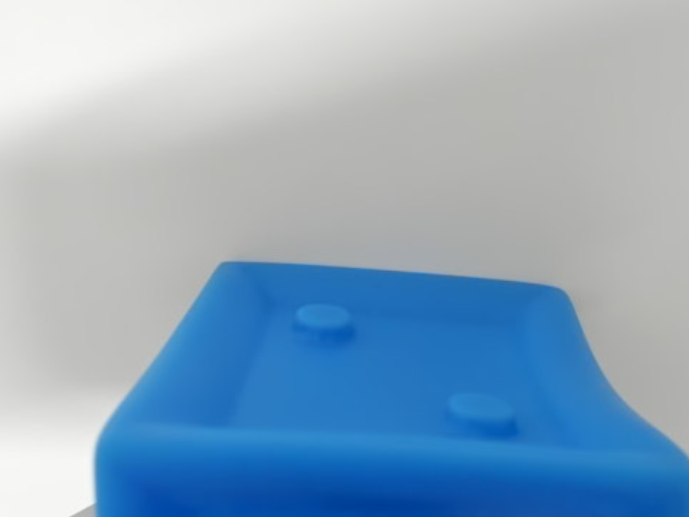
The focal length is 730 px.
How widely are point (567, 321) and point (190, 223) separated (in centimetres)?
5.7

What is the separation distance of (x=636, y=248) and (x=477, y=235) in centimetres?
2.4

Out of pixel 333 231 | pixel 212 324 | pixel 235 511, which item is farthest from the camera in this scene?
pixel 333 231

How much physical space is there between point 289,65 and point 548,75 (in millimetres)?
37

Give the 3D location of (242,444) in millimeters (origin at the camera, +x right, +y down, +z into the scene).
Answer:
(-9, 17, 67)

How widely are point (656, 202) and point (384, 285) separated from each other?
43 mm

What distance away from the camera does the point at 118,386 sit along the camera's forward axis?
12.1cm

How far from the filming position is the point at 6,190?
113 millimetres

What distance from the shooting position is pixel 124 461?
67 millimetres

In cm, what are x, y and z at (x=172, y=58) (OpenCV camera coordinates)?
(-2.4, -2.8, 10.6)

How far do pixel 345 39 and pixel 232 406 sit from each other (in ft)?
0.181

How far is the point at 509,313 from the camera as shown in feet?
0.323

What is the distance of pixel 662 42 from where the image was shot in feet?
0.327

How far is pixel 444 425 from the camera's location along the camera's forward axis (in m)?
0.073

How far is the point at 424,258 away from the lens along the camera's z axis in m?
0.111

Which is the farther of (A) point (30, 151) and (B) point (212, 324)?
(A) point (30, 151)

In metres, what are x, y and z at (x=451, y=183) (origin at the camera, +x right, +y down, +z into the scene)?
(0.016, -0.011, 0.108)

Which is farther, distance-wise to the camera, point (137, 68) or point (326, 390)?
point (137, 68)

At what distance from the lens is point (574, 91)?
102 millimetres

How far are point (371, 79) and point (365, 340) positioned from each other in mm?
39

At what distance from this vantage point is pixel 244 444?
0.067 m

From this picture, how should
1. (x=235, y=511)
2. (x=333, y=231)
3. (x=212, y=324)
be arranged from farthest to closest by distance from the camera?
(x=333, y=231) → (x=212, y=324) → (x=235, y=511)
